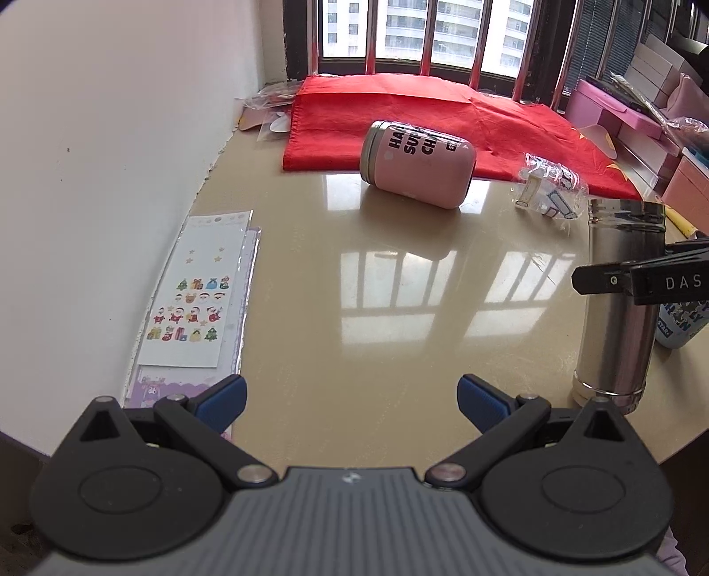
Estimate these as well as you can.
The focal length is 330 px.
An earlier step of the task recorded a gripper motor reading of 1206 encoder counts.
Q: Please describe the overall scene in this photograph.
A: A black gripper with blue pads on its fingertips is positioned over a glossy beige surface near a barred window. A pink cylindrical container lies on its side near a red cloth, and a shiny metallic cylinder stands on the right. Sheets of small festive stickers rest on the left beside a pale wall.
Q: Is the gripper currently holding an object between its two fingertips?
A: No, the space between the two fingertips is empty.
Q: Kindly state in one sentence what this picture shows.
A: The picture shows a robotic gripper facing a tabletop that holds several cylindrical items, a cloth and some sticker sheets, with a window in the background.
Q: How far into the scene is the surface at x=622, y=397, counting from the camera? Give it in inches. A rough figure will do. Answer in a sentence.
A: The camera sees the surface at x=622, y=397 at a depth of 6 inches.
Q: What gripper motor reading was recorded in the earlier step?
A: The recorded gripper motor reading was 1206 encoder counts.
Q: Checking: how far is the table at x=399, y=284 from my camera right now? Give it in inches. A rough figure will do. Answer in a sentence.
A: The table at x=399, y=284 lies at roughly 11 inches from the camera.
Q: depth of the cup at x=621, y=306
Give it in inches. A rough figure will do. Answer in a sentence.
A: The cup at x=621, y=306 sits 6 inches from the camera.
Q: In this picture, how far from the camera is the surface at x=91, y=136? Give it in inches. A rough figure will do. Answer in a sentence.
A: The depth of the surface at x=91, y=136 is 6 inches.
